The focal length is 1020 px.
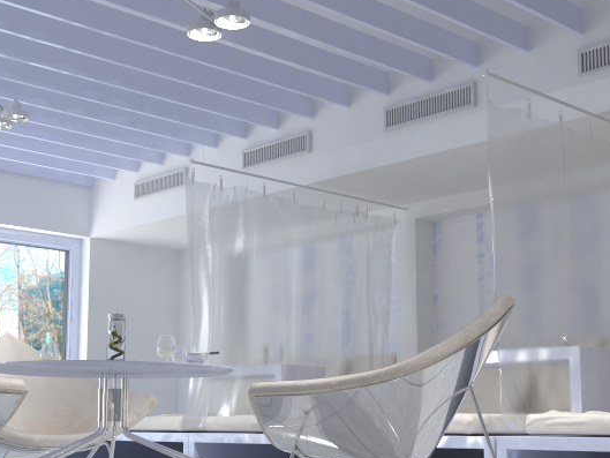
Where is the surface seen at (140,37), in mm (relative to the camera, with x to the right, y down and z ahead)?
(-920, -1064, 5748)

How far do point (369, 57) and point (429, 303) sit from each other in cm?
233

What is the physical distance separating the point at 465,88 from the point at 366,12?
98 cm

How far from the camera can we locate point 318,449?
10.1ft

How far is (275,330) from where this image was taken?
21.8 ft

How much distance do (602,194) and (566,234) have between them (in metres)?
0.47

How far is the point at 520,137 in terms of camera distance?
494cm

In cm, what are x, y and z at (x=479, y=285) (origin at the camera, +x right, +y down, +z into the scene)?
(126, 41, 741)

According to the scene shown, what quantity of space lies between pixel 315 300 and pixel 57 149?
2.59 metres

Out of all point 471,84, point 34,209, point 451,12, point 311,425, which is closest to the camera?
point 311,425

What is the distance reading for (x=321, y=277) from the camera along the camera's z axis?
7011 mm

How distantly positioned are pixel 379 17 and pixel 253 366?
7.62ft

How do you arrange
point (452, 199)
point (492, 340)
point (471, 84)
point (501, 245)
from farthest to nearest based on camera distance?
1. point (452, 199)
2. point (471, 84)
3. point (501, 245)
4. point (492, 340)

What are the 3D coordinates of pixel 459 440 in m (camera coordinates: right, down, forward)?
(0.70, 0.96, 4.62)

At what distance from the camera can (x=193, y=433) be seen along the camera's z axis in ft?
19.7

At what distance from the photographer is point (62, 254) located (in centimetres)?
1087

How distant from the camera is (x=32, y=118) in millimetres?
7194

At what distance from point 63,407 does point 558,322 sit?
2366 millimetres

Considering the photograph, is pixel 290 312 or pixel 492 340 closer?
pixel 492 340

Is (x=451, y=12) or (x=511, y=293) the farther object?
(x=451, y=12)

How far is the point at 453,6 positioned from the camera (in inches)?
215

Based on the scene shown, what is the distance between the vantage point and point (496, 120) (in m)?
4.81

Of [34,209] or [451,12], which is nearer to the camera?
[451,12]
